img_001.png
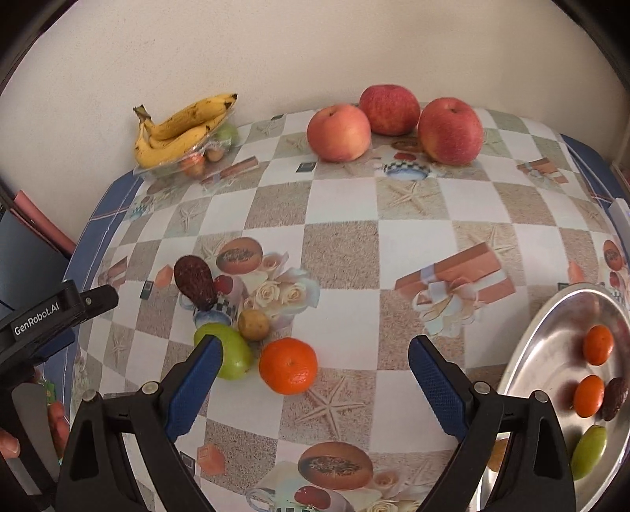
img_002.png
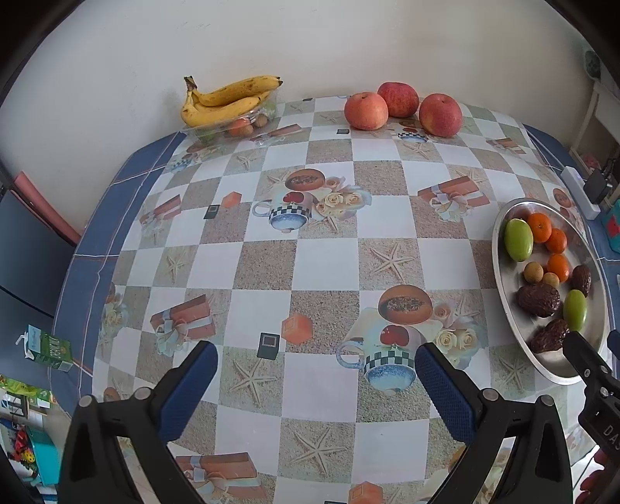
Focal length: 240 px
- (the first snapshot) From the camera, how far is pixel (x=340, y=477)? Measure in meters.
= 0.12
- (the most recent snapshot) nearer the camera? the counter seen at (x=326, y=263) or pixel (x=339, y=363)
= pixel (x=339, y=363)
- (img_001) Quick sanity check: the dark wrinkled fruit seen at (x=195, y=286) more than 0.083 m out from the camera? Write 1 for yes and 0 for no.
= 1
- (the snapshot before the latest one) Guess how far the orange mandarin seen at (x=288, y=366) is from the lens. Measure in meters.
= 0.14
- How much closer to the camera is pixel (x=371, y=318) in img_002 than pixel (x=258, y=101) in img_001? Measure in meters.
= 0.12
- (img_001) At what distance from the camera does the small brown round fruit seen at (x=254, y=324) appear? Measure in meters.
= 0.17
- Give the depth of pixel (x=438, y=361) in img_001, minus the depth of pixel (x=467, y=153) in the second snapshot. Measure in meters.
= -0.20
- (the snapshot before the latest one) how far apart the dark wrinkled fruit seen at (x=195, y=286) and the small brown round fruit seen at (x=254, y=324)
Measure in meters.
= 0.07
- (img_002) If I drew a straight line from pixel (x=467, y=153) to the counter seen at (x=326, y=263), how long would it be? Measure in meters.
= 0.29
